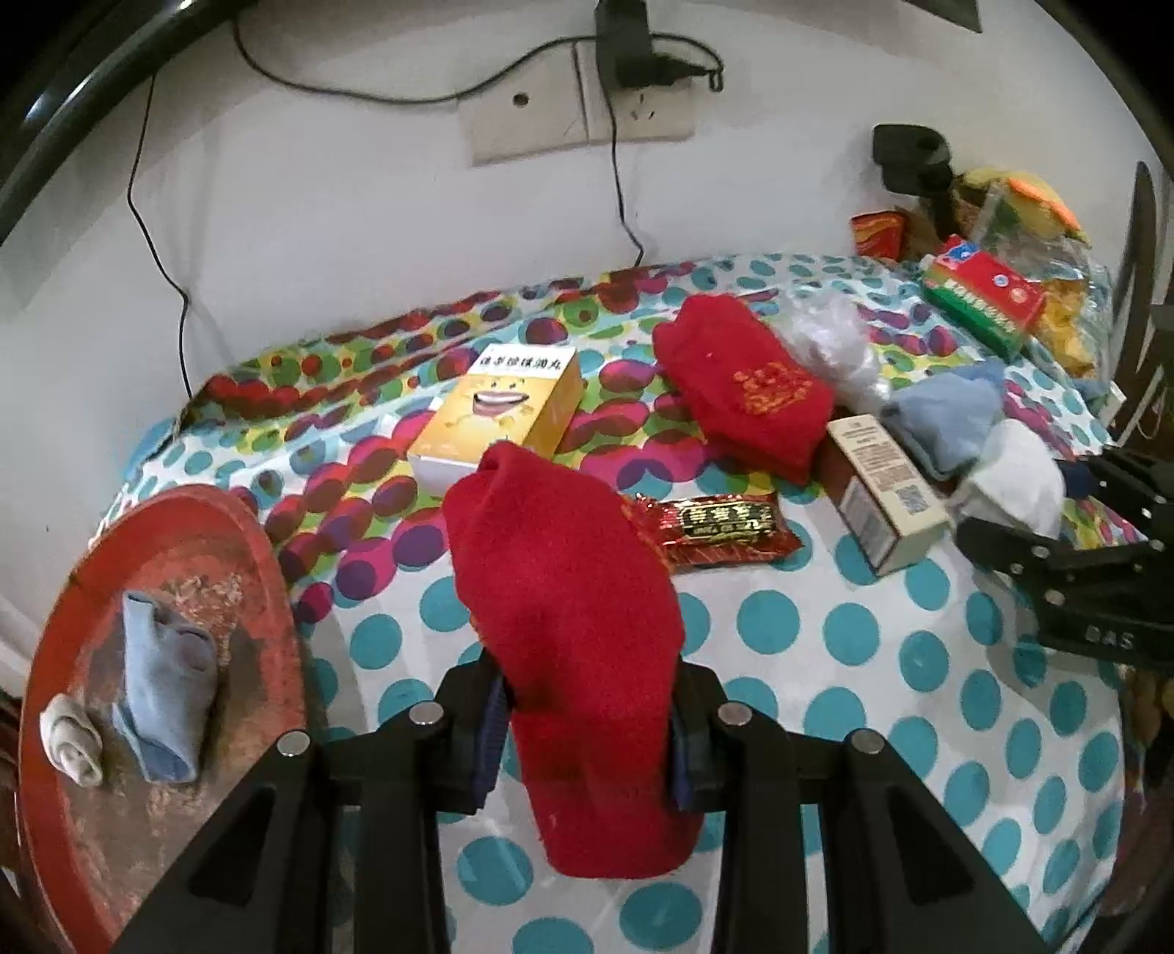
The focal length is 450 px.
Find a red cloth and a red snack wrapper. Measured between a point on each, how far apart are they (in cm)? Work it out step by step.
Red cloth: at (572, 604), depth ≈ 8.8 cm
Red snack wrapper: at (723, 528), depth ≈ 15.3 cm
Difference across the image ≈ 5.4 cm
Depth difference = 15.3 - 8.8 = 6.5 cm
Total distance = √(difference across the image² + depth difference²) = √(5.4² + 6.5²) = 8.5 cm
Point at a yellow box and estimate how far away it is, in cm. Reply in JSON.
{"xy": [519, 392], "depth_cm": 19.6}
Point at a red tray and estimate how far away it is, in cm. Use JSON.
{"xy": [193, 548], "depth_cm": 20.0}
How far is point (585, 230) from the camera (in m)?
0.30
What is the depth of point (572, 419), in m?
0.23
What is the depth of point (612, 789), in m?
0.08
